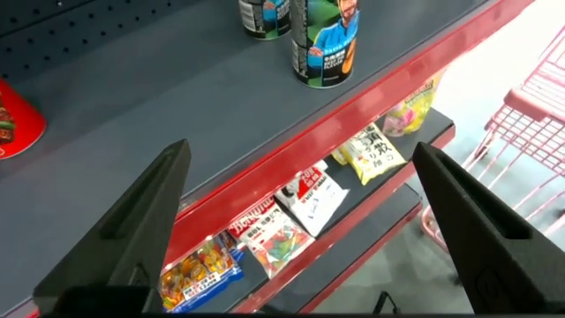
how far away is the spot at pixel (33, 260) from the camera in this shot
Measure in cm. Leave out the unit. 24.1
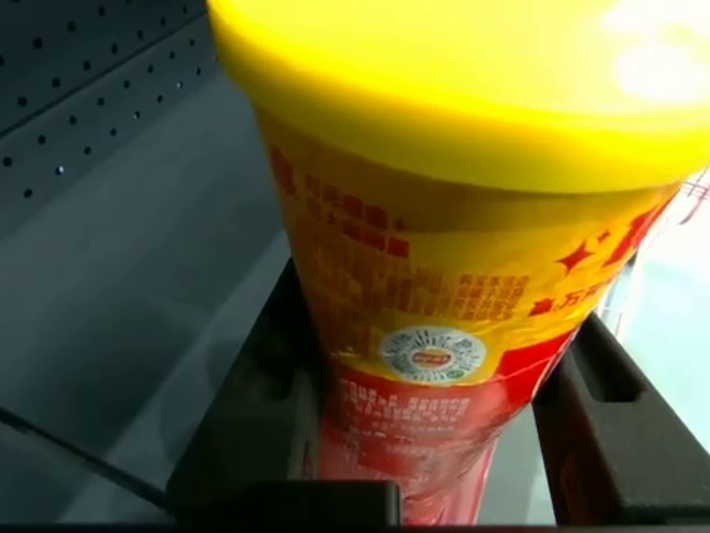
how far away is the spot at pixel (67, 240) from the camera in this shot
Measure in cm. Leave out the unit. 30.8
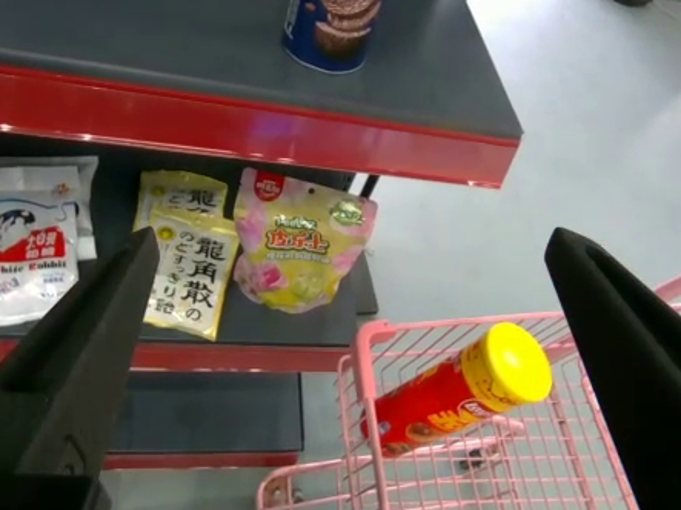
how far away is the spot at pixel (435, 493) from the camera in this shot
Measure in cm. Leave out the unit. 110.8
